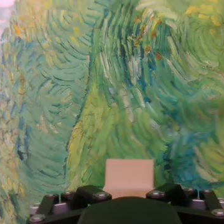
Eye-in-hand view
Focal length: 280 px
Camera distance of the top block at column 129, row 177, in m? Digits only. 0.35
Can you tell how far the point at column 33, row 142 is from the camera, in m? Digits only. 0.42
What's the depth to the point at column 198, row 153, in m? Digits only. 0.41
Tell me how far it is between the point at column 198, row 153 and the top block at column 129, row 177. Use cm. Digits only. 13
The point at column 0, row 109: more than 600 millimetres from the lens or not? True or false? False
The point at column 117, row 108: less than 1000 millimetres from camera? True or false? True
